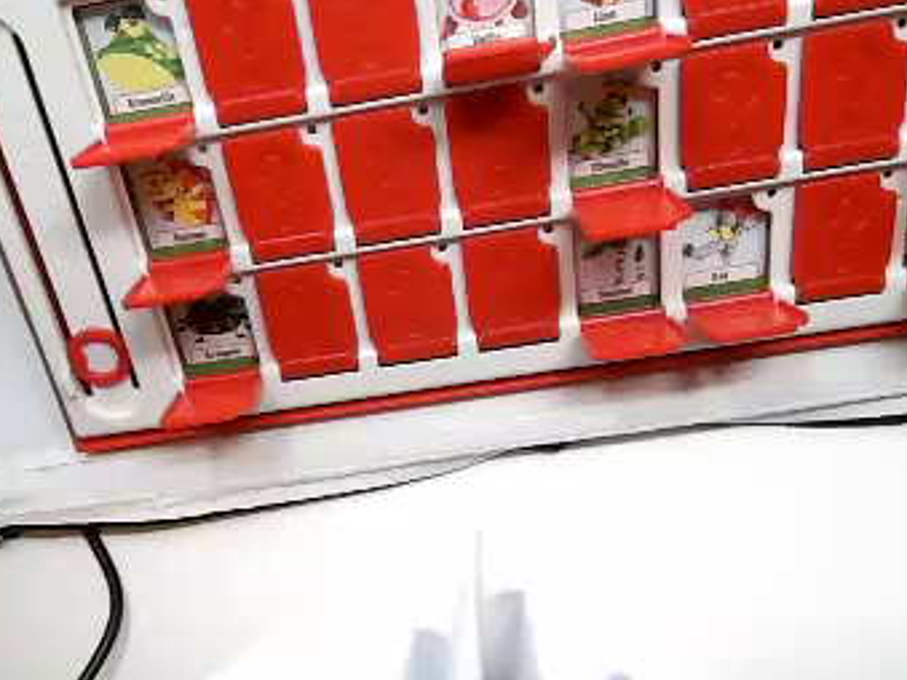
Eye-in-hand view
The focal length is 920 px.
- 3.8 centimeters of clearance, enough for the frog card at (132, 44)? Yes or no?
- yes
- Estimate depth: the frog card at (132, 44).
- 25.4 centimeters
